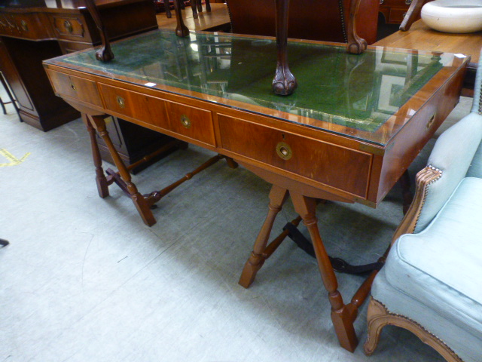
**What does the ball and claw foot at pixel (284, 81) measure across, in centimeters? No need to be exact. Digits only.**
7

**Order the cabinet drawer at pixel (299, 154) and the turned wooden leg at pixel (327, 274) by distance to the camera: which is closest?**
cabinet drawer

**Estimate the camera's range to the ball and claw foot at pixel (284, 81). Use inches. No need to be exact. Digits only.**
51

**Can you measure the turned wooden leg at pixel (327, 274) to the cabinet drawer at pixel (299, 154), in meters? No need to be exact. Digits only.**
0.49

